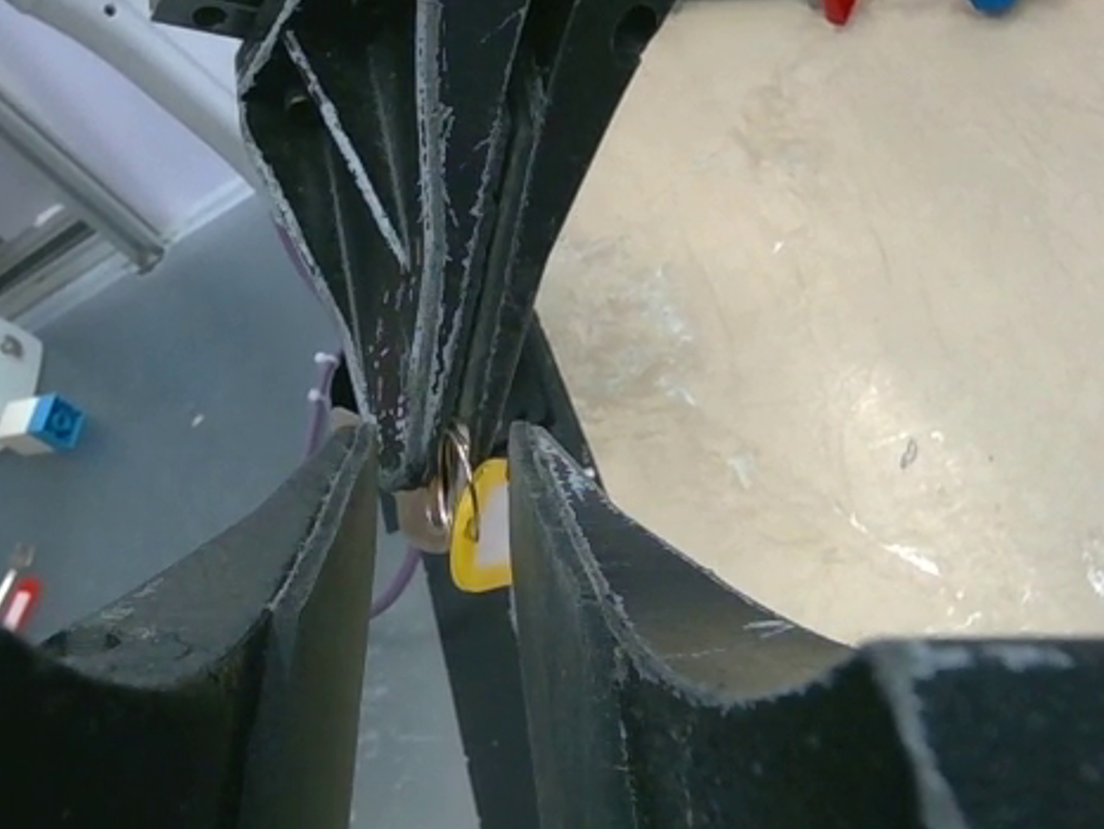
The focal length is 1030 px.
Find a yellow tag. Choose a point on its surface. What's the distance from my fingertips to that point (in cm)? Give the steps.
Where the fingertips would meet: pixel (432, 499), depth ≈ 14.8 cm
Yellow tag: pixel (479, 557), depth ≈ 16.3 cm
Forward = object depth - fingertip depth = 16.3 - 14.8 = 1.5 cm
Right of the fingertips ≈ 0.7 cm
Down from the fingertips ≈ 1.2 cm
Straight-line distance = sqrt(forward^2 + right^2 + down^2) = sqrt(1.5^2 + 0.7^2 + 1.2^2) = 2.0 cm
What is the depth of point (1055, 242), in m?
0.496
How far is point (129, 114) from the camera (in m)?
0.824
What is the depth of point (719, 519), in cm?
50.8
